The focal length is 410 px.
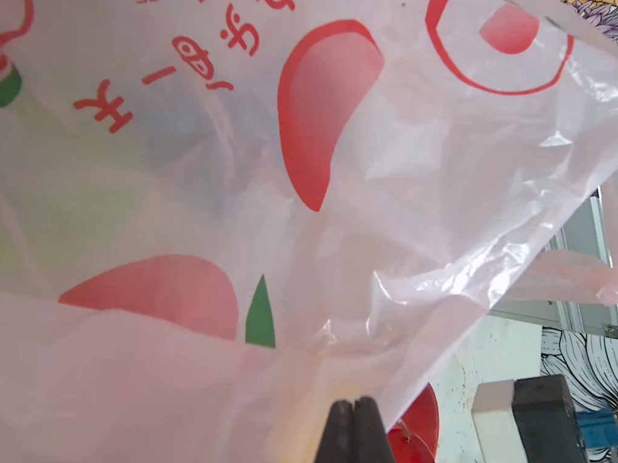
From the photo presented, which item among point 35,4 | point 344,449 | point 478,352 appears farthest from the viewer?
point 478,352

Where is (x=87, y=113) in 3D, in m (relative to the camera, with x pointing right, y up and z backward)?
(-0.067, 0.035, -0.133)

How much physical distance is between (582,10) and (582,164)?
0.481 meters

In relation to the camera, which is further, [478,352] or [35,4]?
[478,352]

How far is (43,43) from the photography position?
0.413 ft

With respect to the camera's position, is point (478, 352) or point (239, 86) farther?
point (478, 352)

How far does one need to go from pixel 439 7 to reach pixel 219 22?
0.239ft

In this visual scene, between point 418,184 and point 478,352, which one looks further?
point 478,352

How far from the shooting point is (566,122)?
13.2cm

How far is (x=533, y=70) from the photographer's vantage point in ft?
0.429

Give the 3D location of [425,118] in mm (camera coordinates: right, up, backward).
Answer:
(41, 37, -138)

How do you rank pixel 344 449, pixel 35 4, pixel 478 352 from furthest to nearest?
pixel 478 352 > pixel 35 4 > pixel 344 449

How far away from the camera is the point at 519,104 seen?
0.438 feet

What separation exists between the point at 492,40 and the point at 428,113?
3.2cm

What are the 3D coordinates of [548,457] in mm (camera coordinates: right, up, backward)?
(109, -95, -183)

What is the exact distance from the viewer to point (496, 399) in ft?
0.652

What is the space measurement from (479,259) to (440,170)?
0.103ft

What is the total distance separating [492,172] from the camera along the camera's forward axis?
136mm

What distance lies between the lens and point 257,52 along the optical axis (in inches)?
5.19

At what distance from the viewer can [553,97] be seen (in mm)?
131

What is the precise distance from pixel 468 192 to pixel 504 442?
124 mm

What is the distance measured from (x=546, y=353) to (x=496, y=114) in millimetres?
735

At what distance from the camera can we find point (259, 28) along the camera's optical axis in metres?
0.130
